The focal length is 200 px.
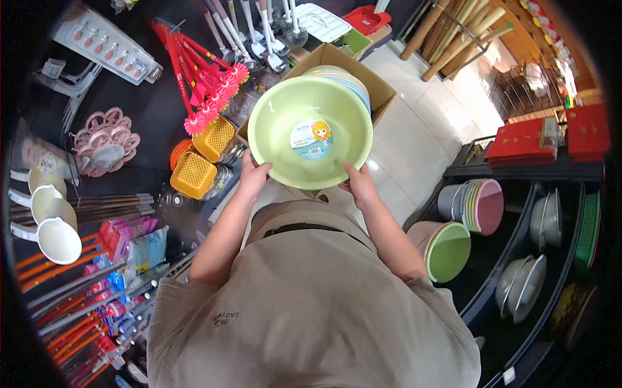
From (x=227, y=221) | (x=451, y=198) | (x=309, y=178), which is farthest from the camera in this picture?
(x=451, y=198)

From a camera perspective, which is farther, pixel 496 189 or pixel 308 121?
pixel 496 189

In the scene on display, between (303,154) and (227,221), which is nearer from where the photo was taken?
(227,221)

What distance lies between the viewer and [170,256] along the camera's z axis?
1.143 meters

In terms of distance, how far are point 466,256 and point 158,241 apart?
6.349ft

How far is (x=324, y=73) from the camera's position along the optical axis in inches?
24.62

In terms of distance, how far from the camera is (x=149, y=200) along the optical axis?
811 mm

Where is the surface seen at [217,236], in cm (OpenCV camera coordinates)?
(-19.0, 8.2, 36.8)

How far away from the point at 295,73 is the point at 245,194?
58.9cm

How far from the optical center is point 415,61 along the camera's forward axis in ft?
4.968

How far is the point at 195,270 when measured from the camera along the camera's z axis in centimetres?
33.6

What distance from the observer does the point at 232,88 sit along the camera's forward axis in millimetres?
690

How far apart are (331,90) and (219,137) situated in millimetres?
758

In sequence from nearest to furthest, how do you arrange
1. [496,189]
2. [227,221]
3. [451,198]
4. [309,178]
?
[227,221]
[309,178]
[496,189]
[451,198]

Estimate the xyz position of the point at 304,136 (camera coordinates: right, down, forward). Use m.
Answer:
(-0.024, -0.196, 0.630)

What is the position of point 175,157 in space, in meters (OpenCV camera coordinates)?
(-0.841, -0.238, 1.007)

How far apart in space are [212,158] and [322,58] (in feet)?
2.648

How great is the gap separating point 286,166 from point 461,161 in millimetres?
1763

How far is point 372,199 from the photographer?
461 millimetres

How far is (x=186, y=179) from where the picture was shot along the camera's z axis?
1003 mm

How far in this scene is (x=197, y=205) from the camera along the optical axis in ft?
3.795

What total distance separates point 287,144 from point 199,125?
380 millimetres
